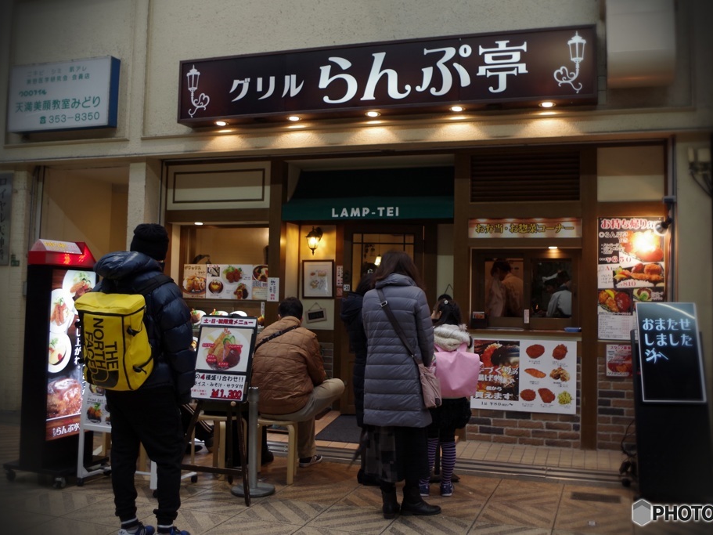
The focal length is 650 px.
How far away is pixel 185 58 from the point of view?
727 cm

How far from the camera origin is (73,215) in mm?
8634

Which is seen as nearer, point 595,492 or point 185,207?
point 595,492

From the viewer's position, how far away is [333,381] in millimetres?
5657

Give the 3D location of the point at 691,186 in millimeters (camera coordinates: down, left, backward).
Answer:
(-705, -2930, -5626)

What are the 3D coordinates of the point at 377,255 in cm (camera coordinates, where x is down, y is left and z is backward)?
(-14, -24, -750)

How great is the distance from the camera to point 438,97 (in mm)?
6065

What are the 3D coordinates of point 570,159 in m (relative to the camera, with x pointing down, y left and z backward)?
(-1.05, -2.08, -6.27)

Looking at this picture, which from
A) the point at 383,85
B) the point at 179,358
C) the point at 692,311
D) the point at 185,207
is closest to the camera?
the point at 179,358

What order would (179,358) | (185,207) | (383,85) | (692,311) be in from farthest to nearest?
(185,207), (383,85), (692,311), (179,358)

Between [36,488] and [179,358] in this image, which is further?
[36,488]

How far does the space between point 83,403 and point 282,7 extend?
4.41 m

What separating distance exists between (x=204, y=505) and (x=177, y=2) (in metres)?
5.47

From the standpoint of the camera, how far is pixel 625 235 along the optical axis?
19.8 ft

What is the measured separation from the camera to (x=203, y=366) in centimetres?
505

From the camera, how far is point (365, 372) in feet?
15.1

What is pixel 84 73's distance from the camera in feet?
24.3

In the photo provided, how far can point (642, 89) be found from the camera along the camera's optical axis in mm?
5723

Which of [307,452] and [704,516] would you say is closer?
[704,516]

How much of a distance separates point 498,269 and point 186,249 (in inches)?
149

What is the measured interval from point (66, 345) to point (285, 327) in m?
1.73

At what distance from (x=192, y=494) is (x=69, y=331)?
1.62m

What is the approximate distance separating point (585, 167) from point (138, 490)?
483cm
